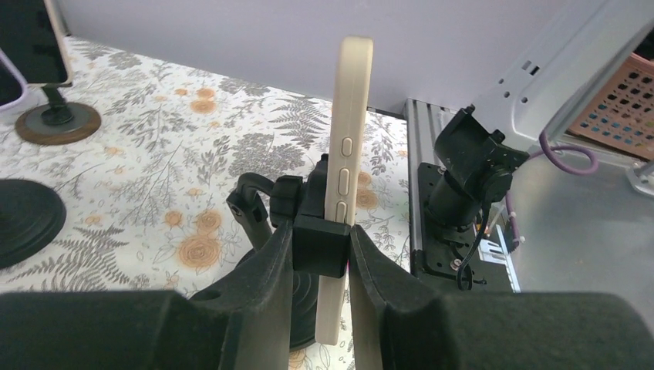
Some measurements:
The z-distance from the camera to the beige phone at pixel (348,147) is 12.4 cm.
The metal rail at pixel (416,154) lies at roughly 55.0 cm from the camera.
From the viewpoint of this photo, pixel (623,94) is 61.4 cm away.
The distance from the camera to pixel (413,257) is 40.3 cm.
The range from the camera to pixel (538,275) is 41.3 cm.
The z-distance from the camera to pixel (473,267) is 39.8 cm.
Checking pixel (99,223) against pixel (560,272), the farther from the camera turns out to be pixel (560,272).
